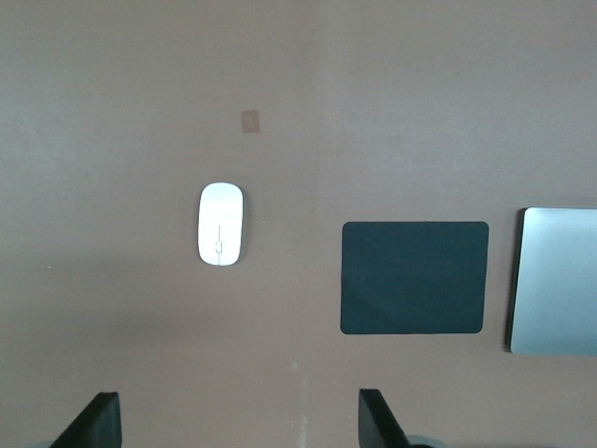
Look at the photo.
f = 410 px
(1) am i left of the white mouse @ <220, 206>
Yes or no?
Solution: No
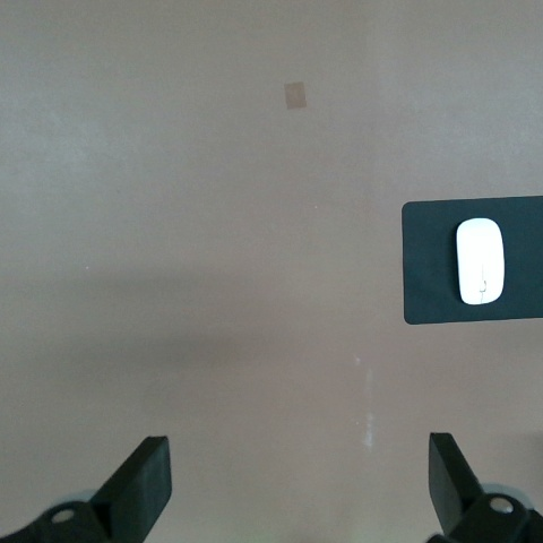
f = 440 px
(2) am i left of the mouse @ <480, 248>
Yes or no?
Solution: Yes
